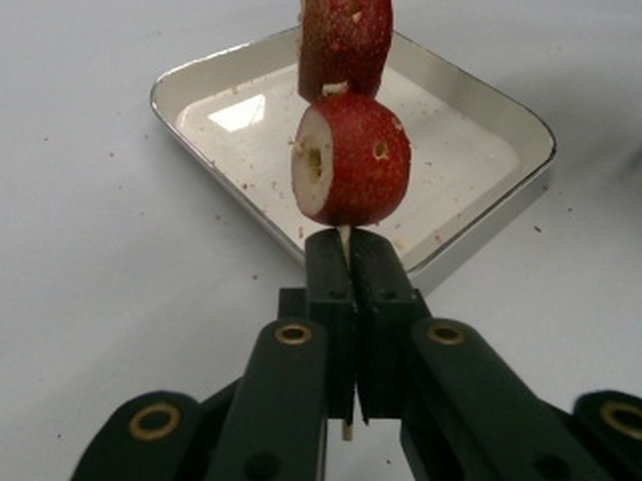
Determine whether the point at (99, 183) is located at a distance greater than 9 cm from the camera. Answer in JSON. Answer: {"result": true}
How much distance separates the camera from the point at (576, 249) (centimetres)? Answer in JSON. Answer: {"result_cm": 19.3}
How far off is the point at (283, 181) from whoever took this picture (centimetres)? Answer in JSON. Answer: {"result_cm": 19.1}
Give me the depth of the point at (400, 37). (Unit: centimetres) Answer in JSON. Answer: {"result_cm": 25.2}
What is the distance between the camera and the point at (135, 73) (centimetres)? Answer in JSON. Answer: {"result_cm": 23.2}
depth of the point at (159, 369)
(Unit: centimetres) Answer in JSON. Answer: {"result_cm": 13.6}
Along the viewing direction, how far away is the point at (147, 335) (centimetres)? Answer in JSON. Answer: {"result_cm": 14.3}
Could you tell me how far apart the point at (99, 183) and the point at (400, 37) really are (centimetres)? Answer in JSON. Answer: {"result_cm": 18.2}
